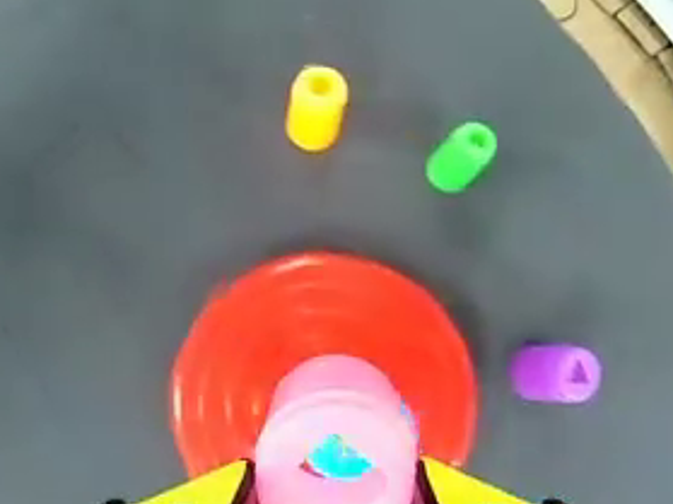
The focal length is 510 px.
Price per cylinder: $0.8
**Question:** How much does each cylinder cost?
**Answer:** Each cylinder costs $0.8.

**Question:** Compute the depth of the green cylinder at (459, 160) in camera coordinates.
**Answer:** Approximately 28.4 cm.

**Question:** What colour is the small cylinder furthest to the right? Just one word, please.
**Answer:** Purple

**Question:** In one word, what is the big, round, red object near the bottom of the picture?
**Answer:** Plate

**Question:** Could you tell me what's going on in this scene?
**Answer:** A gripper with yellow fingers is at the bottom of the view, with a pink cylindrical object between its fingers, over a round red plate. Three small cylinders, one yellow, one green and one purple, lie around the plate on a dark grey surface.

